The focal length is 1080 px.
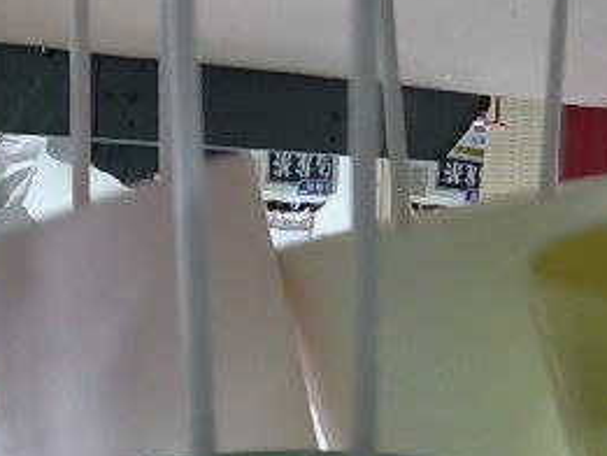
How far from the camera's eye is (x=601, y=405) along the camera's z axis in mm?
141

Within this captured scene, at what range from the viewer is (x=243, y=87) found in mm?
638

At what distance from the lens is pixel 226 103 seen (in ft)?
2.090

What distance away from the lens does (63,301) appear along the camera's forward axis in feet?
0.590

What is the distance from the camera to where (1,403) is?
0.595 feet

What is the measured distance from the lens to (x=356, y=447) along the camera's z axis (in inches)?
5.45

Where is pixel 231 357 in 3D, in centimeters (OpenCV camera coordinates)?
(-1.3, 2.4, 20.2)

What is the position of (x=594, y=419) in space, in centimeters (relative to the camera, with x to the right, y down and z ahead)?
(3.7, 2.4, 14.4)

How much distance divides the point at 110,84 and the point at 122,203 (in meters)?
0.430

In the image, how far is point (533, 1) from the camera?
15.95 inches

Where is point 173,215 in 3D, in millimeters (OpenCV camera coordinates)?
(-22, -2, 182)

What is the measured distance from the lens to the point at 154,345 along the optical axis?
7.24 inches

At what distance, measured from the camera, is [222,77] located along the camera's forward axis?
0.628 metres
